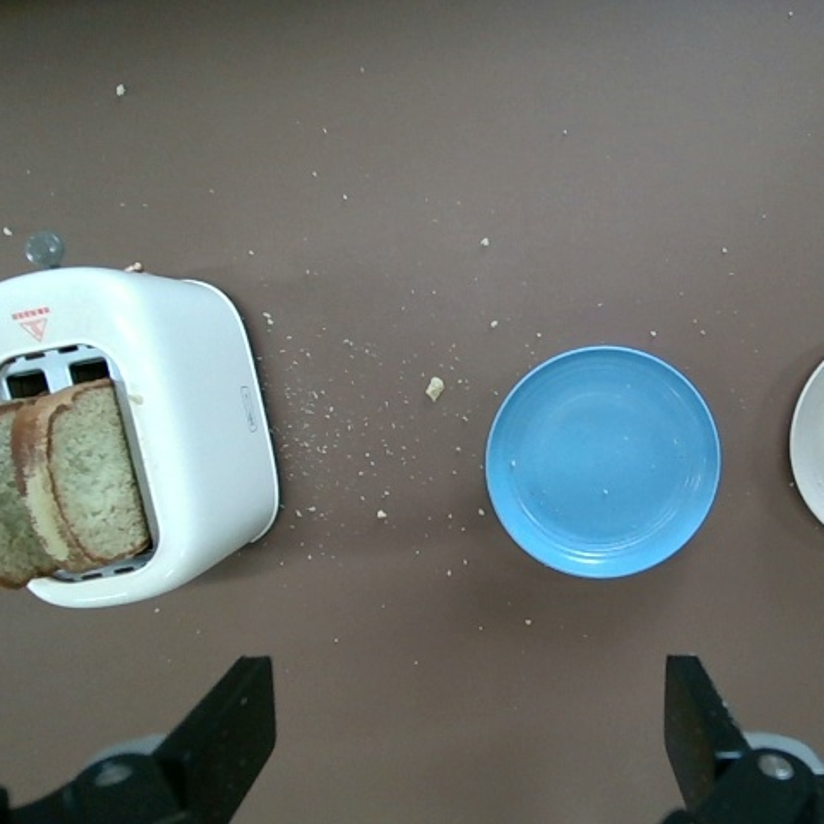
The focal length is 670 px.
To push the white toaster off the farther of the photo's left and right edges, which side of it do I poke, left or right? left
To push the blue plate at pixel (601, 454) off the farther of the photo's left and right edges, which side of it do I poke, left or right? right
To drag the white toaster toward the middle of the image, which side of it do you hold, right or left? right
